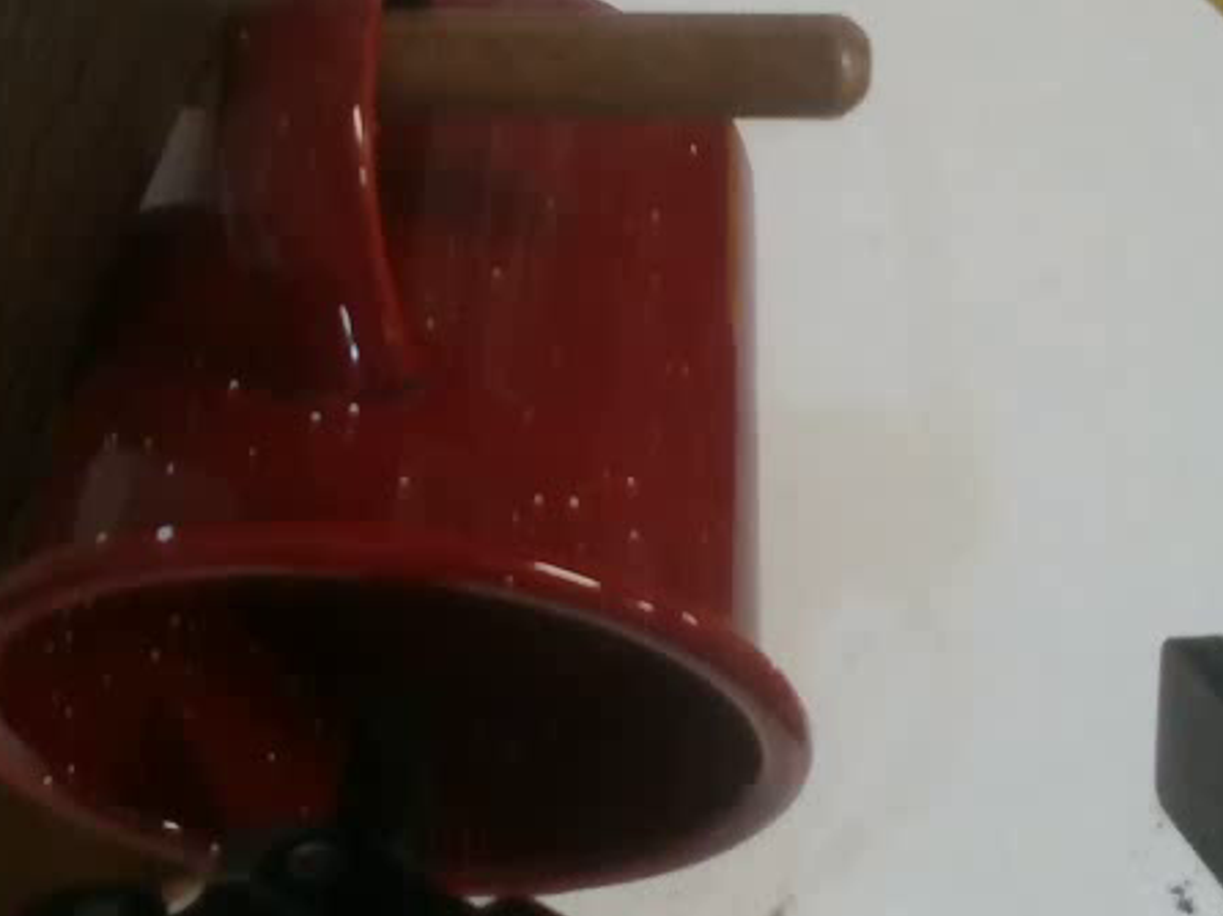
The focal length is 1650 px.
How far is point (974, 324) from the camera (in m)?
0.364
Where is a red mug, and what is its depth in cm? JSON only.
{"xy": [401, 475], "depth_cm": 15.8}
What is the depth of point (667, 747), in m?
0.210
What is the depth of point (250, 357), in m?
0.165
